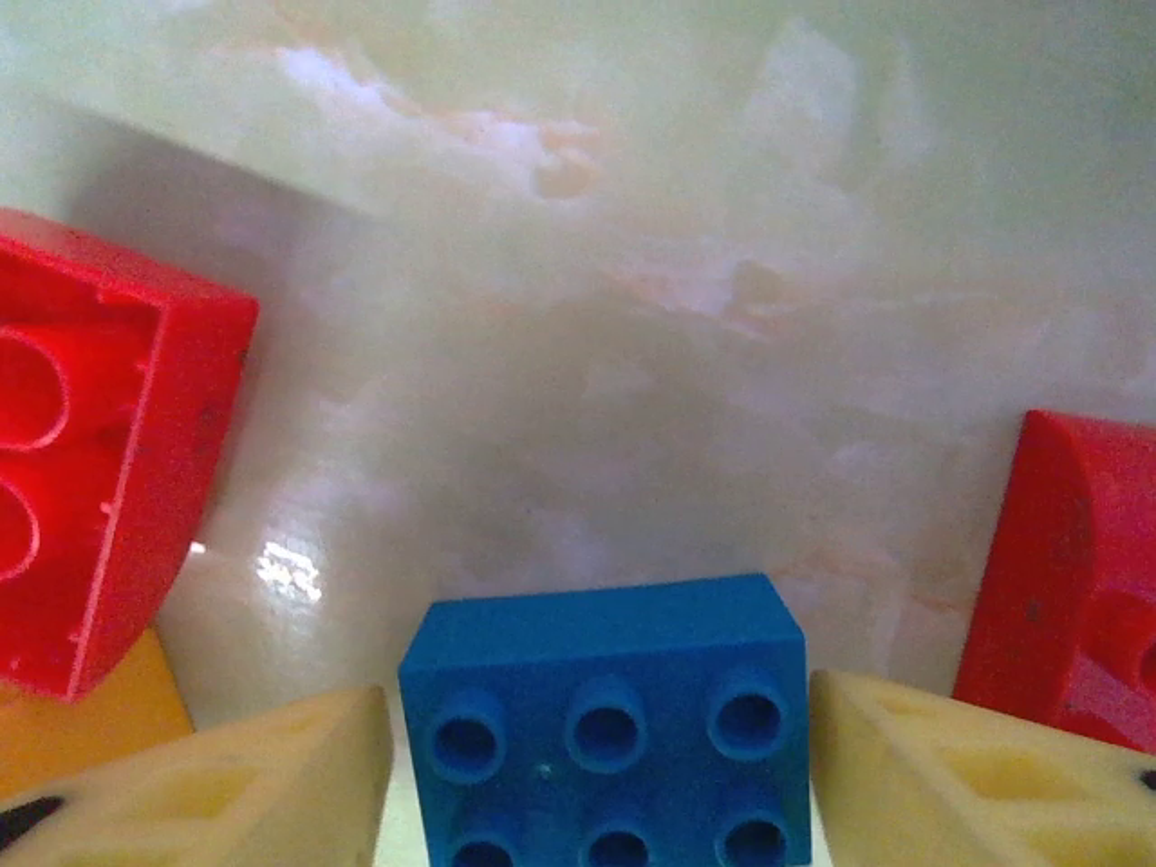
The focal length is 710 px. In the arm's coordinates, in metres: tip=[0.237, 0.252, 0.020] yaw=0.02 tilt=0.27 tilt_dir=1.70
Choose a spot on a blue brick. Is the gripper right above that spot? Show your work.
Blue brick: at (605, 732)
Where the gripper would land: (596, 710)
Gap right in the picture ~ 0.001 m
Gap up in the picture ~ 0.004 m
Picture right, in the arm's axes = (cos(yaw), sin(yaw)) = (cos(0.02), sin(0.02)) = (1.000, 0.020)
Picture up, in the arm's axes = (-sin(yaw), cos(yaw)) = (-0.020, 1.000)
Move = gap right * picture right + gap up * picture up = 0.001 * (1.000, 0.020) + 0.004 * (-0.020, 1.000) = (0.001, 0.004) m
Target = tip + move = (0.237, 0.252) + (0.001, 0.004) = (0.238, 0.256) m
Length of the move = sqrt(0.001**2 + 0.004**2) = 0.004 m
Lined up (within 0.02 m)? 0.004 < 0.02, so yes
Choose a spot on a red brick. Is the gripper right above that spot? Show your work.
Red brick: at (91, 490)
Where the gripper would land: (596, 710)
Gap right in the picture ~ -0.057 m
Gap up in the picture ~ 0.033 m
Picture right, in the arm's axes = (cos(yaw), sin(yaw)) = (cos(0.02), sin(0.02)) = (1.000, 0.020)
Picture up, in the arm's axes = (-sin(yaw), cos(yaw)) = (-0.020, 1.000)
Move = gap right * picture right + gap up * picture up = -0.057 * (1.000, 0.020) + 0.033 * (-0.020, 1.000) = (-0.058, 0.032) m
Target = tip + move = (0.237, 0.252) + (-0.058, 0.032) = (0.179, 0.284) m
Length of the move = sqrt((-0.058)**2 + 0.032**2) = 0.066 m
Lined up (within 0.02 m)? 0.066 >= 0.02, so no
